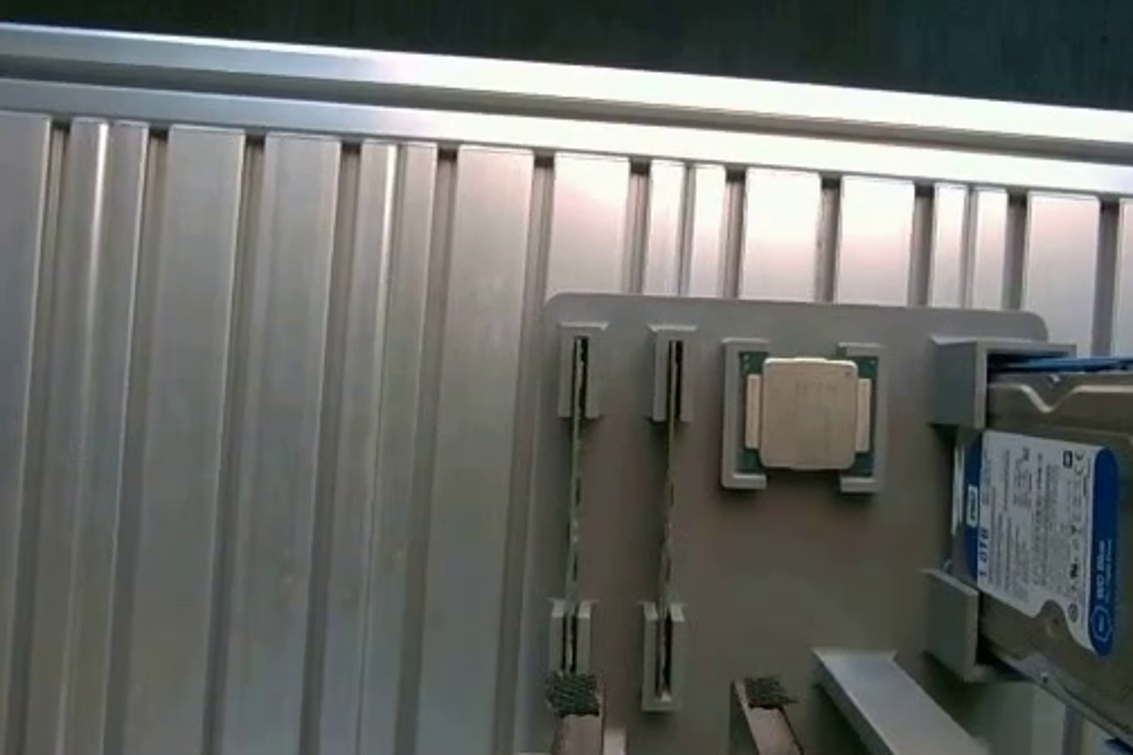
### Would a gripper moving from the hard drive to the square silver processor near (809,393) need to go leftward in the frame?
yes

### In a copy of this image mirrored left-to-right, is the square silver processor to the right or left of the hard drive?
right

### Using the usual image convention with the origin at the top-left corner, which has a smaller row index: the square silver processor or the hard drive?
the square silver processor

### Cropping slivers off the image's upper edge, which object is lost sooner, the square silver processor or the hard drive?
the square silver processor

